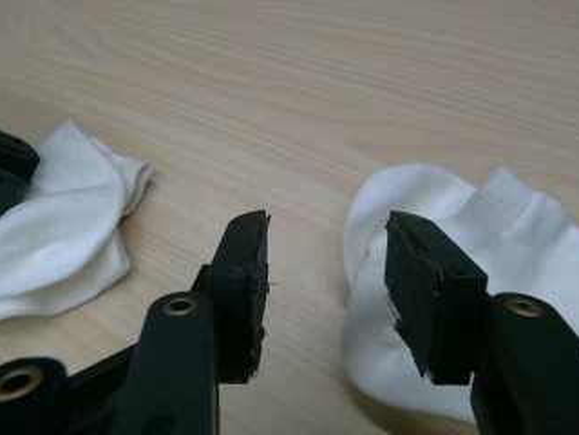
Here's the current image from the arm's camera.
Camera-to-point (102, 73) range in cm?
25.5 cm
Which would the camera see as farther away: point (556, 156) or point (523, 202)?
point (556, 156)
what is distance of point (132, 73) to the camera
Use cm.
25.3 cm
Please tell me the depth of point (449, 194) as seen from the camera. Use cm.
16.8 cm
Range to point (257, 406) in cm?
13.1 cm
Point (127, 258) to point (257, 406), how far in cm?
8.4 cm
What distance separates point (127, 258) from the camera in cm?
17.0 cm
